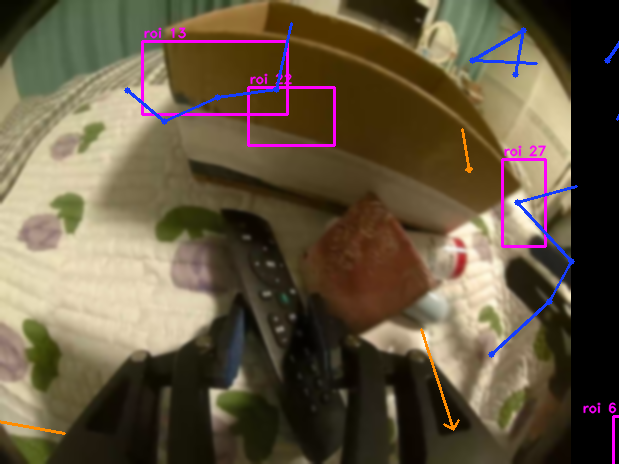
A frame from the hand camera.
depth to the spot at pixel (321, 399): 79 mm.
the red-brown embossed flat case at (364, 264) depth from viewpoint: 105 mm.
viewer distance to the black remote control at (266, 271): 113 mm.
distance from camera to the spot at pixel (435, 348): 123 mm.
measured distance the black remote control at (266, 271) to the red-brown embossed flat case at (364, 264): 51 mm.
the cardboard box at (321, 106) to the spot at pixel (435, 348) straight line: 178 mm.
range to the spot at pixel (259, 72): 65 mm.
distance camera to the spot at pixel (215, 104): 81 mm.
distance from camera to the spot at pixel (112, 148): 140 mm.
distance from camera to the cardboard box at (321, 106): 75 mm.
